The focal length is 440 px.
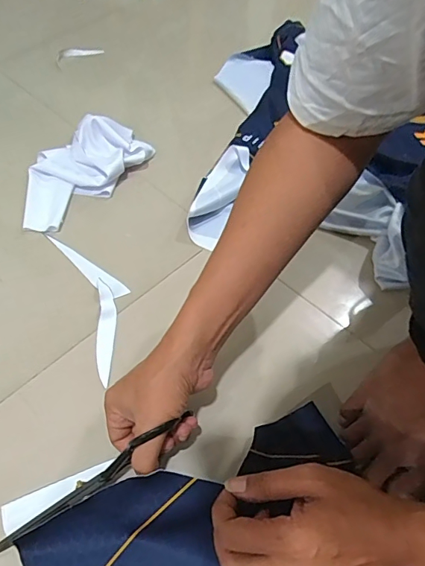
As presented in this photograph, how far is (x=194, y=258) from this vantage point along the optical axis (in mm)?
599

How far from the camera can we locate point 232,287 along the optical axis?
1.309ft

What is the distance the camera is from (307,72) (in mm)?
376

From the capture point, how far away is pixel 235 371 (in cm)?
50.8

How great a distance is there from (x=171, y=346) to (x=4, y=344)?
0.245 meters

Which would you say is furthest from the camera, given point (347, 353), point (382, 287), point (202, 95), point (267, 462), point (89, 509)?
point (202, 95)

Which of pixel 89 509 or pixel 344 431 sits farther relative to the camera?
pixel 344 431

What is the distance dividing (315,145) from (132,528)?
381 millimetres

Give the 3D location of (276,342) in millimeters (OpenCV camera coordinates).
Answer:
(75, 73, 539)

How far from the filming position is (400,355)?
50.3cm

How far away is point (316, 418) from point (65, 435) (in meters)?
0.262

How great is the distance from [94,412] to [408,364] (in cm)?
33.9

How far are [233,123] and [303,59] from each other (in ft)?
4.937

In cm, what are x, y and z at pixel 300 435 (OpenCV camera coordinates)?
(8.7, 15.6, 45.1)

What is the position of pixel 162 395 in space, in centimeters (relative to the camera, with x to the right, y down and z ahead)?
(-4.5, 9.8, 37.5)

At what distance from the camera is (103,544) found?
0.381m

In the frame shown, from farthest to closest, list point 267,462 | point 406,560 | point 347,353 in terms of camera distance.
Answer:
point 347,353 → point 267,462 → point 406,560

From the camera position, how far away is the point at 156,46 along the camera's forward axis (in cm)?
126.6

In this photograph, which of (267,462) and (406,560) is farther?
(267,462)

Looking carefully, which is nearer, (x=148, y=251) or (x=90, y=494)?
(x=90, y=494)

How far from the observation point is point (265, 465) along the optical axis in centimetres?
45.0

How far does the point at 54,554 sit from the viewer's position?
1.220ft

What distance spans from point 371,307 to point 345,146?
0.242 m
